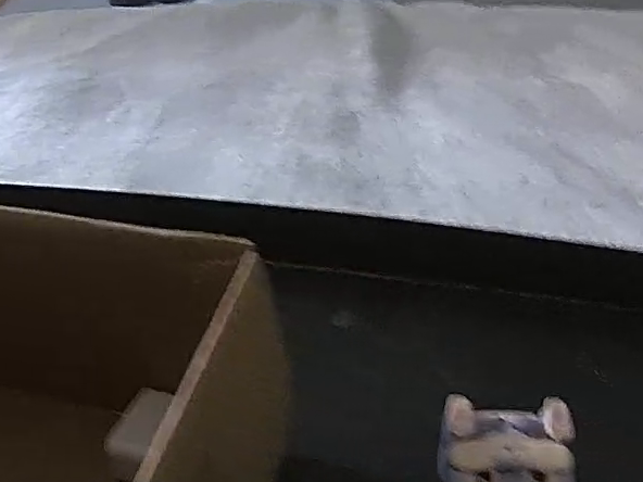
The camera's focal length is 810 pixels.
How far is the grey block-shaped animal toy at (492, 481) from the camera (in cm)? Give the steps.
Physical size ≈ 4.1 cm
Edges: (442, 481), (575, 481)
Apparent size = 575 - 442 = 133 px
Distance from the camera = focal length × physical size / apparent size = 810 × 4.1 / 133 = 25.0 cm
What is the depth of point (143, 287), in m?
0.254
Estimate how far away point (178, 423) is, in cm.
18.6
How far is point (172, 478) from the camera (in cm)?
18.4
